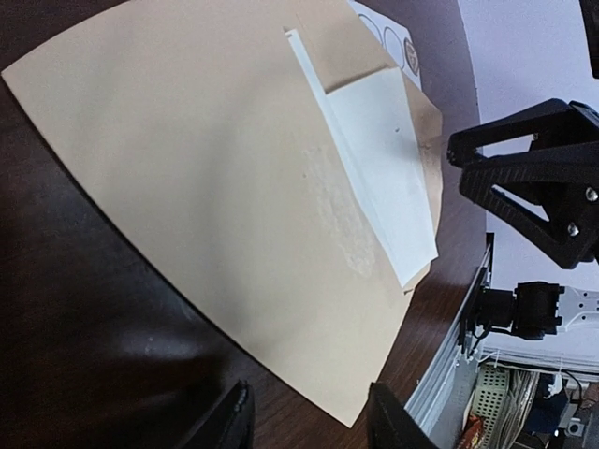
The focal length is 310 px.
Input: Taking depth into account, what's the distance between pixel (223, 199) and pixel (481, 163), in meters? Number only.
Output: 0.111
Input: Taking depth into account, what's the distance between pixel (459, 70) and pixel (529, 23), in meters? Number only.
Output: 0.293
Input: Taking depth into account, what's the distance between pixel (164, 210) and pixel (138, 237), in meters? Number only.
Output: 0.010
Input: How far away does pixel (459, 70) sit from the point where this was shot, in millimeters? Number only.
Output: 377
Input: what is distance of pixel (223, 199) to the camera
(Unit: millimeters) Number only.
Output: 94
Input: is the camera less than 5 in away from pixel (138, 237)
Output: yep
